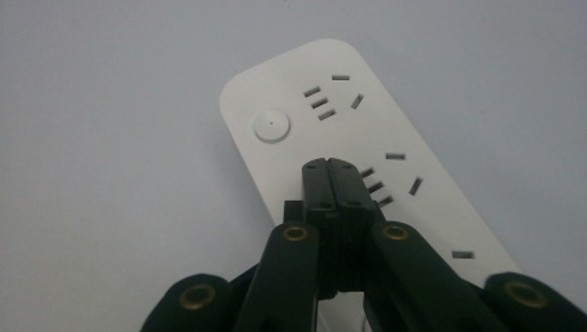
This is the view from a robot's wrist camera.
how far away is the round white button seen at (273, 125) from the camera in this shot 4.8 inches
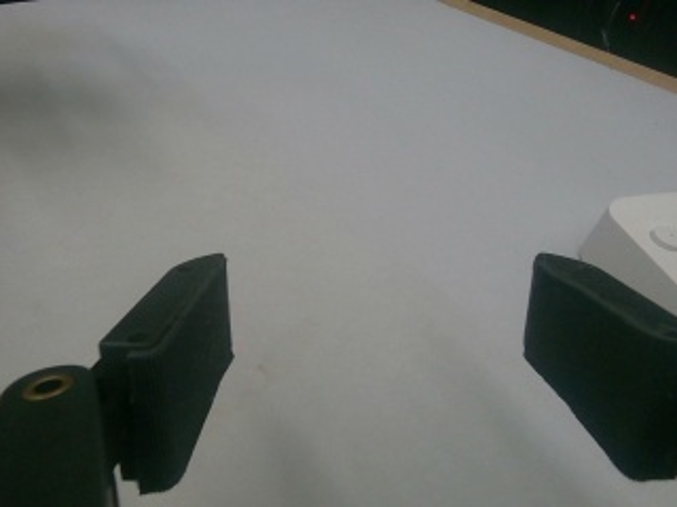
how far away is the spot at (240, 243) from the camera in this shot 8.9 inches
